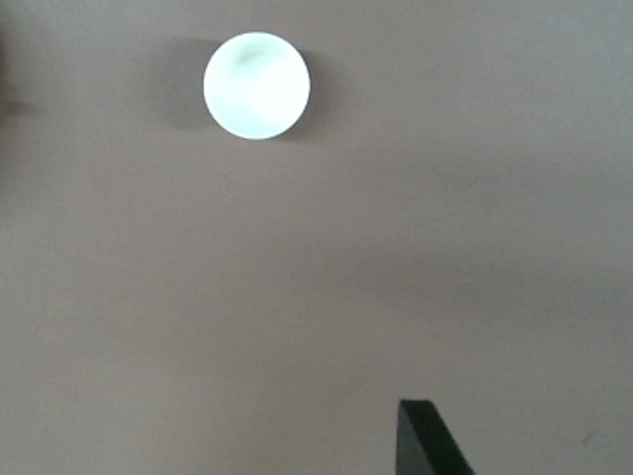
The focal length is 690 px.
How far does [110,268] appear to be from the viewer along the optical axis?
601 mm

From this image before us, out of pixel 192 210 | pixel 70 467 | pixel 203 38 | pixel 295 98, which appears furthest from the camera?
pixel 70 467

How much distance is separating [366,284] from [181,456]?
0.781 feet

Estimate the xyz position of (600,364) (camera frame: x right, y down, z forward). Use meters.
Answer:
(0.251, 0.111, 0.656)

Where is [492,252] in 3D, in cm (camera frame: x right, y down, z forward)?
(15.1, 1.2, 62.2)

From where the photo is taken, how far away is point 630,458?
0.68 metres

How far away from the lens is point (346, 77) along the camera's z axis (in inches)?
22.62

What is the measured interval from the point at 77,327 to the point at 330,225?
247 millimetres

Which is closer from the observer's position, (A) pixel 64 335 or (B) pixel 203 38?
(B) pixel 203 38

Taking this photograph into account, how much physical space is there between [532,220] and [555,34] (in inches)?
6.21

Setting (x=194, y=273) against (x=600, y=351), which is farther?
(x=600, y=351)

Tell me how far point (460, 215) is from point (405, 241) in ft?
0.17

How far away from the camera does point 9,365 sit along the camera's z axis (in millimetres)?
618

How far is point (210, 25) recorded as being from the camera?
55.5 centimetres

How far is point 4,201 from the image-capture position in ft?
1.90

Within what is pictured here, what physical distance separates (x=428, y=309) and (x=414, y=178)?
11.9 cm

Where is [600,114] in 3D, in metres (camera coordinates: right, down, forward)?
(0.236, -0.105, 0.598)

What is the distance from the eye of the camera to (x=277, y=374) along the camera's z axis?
63.8cm

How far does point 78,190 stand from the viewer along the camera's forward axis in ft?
1.91

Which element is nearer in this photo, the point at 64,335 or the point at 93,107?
the point at 93,107

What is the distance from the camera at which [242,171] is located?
58.8 centimetres

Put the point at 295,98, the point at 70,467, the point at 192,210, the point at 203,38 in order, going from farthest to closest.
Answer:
the point at 70,467 > the point at 192,210 > the point at 203,38 > the point at 295,98

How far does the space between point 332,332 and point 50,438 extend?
0.931 feet
